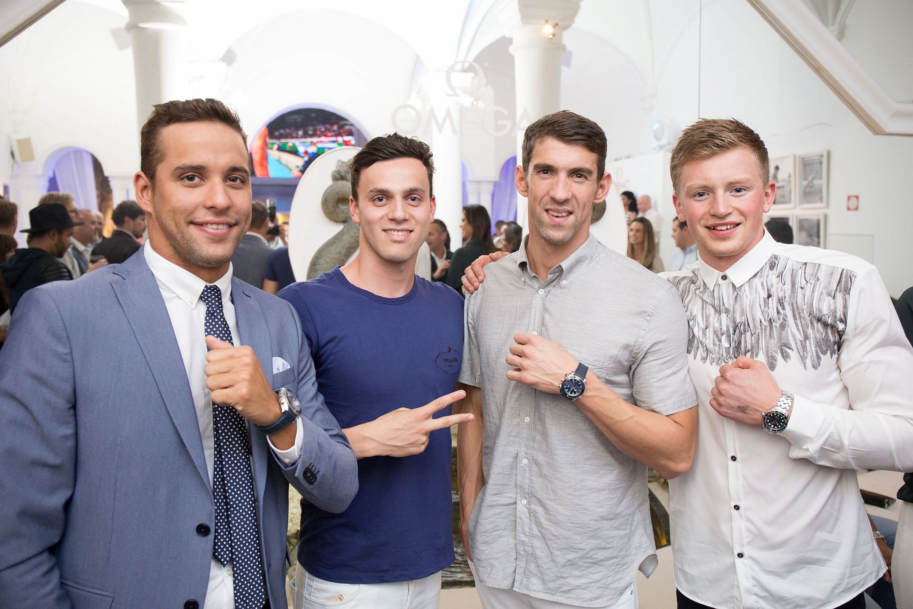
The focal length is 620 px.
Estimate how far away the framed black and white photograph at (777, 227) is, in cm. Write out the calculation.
Opposite edges: (766, 229), (793, 229)
Physical span ≈ 21.1 cm
Span in the image = 793 − 766 = 27 px
Depth = focal length × physical span / span in the image = 620 × 21.1 / 27 = 484.5 cm
